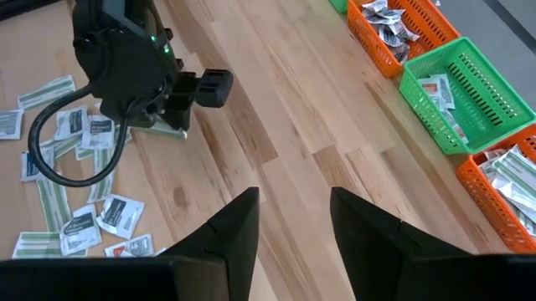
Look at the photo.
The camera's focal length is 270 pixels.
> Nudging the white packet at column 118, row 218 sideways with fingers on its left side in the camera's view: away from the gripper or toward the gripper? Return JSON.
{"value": "toward the gripper"}
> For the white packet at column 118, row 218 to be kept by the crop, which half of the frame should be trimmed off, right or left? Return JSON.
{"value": "right"}
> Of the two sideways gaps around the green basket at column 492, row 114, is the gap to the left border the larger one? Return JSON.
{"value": "yes"}
